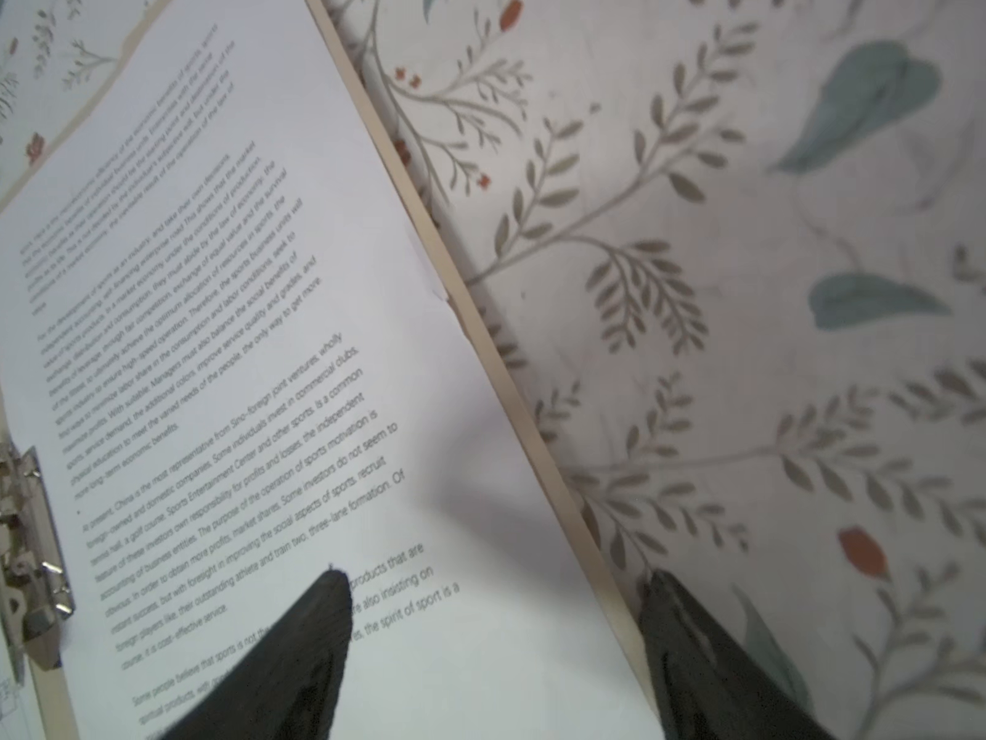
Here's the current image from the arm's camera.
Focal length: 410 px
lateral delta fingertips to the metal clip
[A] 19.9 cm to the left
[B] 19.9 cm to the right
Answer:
[A] 19.9 cm to the left
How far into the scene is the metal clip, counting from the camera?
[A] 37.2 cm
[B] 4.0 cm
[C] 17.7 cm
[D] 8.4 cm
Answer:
[C] 17.7 cm
